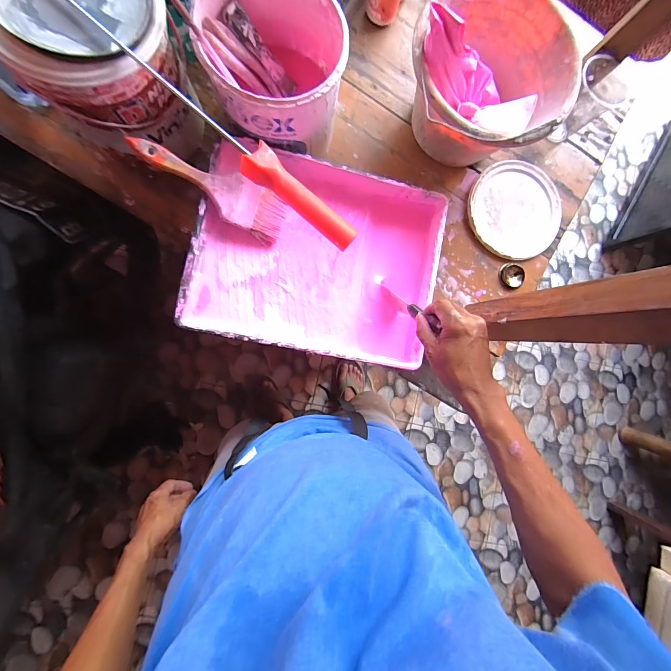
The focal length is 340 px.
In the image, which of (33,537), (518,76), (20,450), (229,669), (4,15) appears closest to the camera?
(229,669)

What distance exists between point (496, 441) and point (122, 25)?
586mm

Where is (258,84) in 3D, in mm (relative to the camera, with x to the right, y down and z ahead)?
(-112, -370, 486)

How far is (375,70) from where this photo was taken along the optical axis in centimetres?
59.4

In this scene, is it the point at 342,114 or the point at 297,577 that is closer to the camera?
the point at 297,577

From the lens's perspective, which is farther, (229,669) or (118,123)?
(118,123)

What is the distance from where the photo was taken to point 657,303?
0.669ft

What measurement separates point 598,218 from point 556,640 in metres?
1.784

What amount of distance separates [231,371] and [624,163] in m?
1.992

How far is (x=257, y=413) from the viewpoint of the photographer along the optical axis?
4.311 ft

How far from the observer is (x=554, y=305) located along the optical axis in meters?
0.298

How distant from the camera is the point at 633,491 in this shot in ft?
4.805

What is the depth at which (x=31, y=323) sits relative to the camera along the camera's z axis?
2.005 feet

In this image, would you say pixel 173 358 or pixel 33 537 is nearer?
pixel 33 537

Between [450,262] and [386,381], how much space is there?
2.721ft

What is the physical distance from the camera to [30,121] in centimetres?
54.9

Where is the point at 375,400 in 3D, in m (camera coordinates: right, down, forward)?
(0.092, 0.144, 0.761)

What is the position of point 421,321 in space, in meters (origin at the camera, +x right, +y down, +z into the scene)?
(0.107, -0.018, 0.408)

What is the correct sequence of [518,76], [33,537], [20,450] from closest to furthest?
[518,76]
[20,450]
[33,537]

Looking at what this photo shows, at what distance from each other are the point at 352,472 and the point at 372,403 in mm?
427

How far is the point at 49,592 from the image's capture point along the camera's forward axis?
4.145 ft

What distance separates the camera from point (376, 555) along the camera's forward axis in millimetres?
253

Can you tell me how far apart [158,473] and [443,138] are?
4.485 ft
